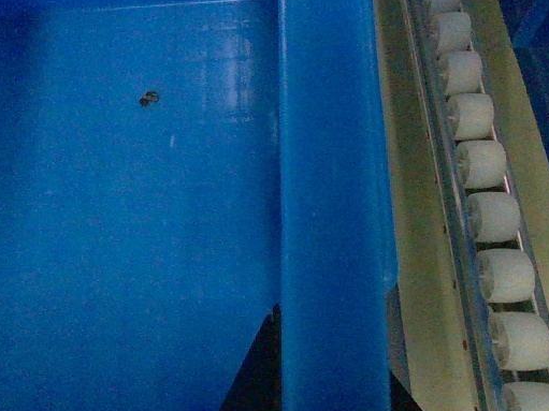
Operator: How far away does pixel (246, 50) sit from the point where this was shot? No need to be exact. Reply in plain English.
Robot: Looking through the camera, pixel (246, 50) is about 27 cm away.
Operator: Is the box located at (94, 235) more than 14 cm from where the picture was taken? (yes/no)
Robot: yes
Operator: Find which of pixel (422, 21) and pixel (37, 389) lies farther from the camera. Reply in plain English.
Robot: Between pixel (422, 21) and pixel (37, 389), the more distant from the lens is pixel (422, 21).
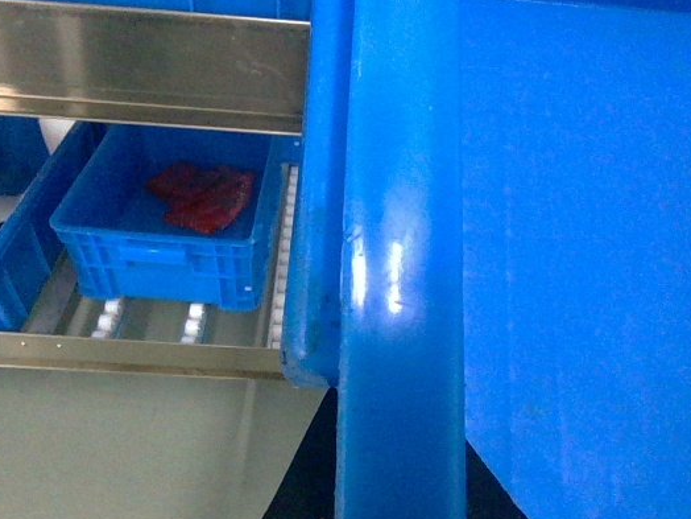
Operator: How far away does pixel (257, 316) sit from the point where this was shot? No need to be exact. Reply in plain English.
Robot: Looking through the camera, pixel (257, 316) is about 93 cm away.
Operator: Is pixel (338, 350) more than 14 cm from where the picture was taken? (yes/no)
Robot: no
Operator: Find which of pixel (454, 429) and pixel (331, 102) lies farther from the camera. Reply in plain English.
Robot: Between pixel (454, 429) and pixel (331, 102), the more distant from the lens is pixel (331, 102).
